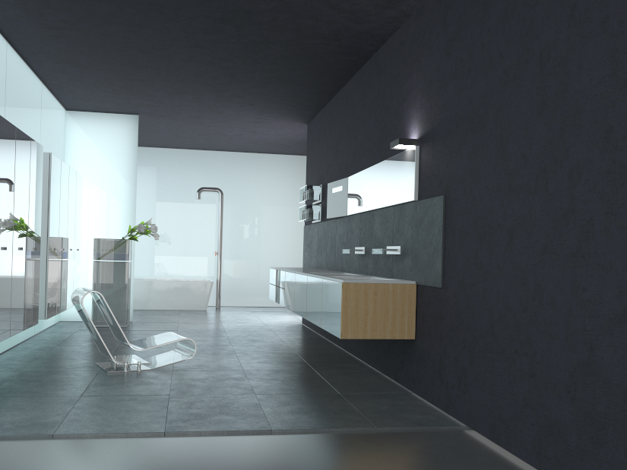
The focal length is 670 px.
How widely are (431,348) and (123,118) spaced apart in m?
8.28

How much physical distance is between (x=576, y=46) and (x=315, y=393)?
151 inches

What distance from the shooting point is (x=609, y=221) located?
356cm

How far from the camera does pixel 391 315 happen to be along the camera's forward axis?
6.41 metres

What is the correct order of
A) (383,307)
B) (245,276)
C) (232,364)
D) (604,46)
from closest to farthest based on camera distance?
(604,46)
(383,307)
(232,364)
(245,276)

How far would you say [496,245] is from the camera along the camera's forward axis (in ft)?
15.9

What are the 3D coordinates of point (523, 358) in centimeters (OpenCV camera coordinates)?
(137, 81, 440)

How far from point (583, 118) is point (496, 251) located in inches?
50.7

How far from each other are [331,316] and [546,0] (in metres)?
3.58

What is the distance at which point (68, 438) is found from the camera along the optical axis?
4.67 meters

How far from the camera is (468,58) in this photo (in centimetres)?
547

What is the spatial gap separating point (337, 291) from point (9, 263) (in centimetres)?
340

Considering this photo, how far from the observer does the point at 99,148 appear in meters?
12.2

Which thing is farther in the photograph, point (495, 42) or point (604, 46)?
point (495, 42)

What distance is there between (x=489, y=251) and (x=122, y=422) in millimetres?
3034

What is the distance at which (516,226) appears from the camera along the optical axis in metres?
4.56

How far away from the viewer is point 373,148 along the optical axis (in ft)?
26.9

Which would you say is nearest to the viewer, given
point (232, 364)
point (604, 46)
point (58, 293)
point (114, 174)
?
point (604, 46)

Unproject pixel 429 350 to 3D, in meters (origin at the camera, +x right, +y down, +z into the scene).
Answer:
(1.05, 1.05, 6.10)

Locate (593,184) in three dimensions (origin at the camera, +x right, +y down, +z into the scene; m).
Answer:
(1.54, -0.28, 3.71)

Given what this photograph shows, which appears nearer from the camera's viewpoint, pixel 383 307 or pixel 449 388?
pixel 449 388

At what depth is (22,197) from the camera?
742cm

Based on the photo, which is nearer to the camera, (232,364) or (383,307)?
(383,307)
